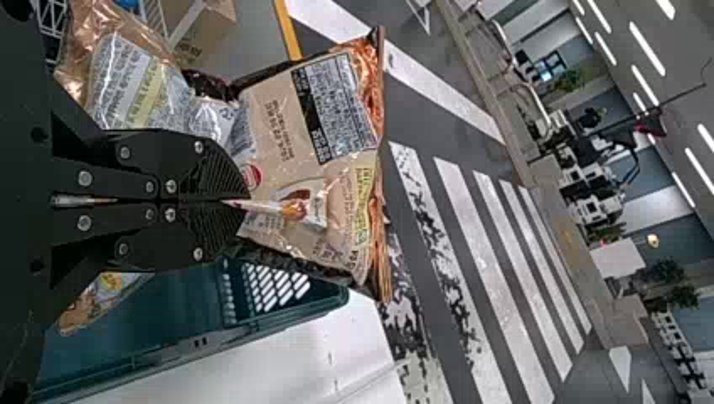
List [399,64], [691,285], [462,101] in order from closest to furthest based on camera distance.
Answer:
1. [399,64]
2. [462,101]
3. [691,285]

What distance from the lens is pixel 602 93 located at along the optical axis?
12309mm

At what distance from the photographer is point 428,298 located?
2223mm

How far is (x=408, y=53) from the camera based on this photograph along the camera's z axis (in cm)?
417.5

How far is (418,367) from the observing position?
73.45 inches

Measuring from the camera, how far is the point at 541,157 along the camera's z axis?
6149 millimetres

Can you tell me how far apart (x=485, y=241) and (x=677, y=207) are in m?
12.341

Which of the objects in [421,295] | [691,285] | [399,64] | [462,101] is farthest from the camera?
[691,285]

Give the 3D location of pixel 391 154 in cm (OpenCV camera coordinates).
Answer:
(25.3, -34.1, 269.4)

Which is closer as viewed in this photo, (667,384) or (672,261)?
(667,384)

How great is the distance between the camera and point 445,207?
9.932 ft

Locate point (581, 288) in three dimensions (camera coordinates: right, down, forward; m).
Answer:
(3.545, 1.398, 5.718)

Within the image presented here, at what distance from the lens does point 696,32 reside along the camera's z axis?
4719 millimetres

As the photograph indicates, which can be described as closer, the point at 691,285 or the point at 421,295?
the point at 421,295

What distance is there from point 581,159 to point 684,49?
142.89 inches

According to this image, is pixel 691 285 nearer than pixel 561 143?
No

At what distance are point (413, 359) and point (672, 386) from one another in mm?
11537

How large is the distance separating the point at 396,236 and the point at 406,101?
5.367 feet

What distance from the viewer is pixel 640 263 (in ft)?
23.703

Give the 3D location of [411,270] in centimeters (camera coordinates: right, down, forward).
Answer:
(33.2, 42.6, 222.3)

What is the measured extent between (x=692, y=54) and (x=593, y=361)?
452.2cm

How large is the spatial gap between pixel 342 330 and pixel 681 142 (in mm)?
10974

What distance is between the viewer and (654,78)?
7673mm
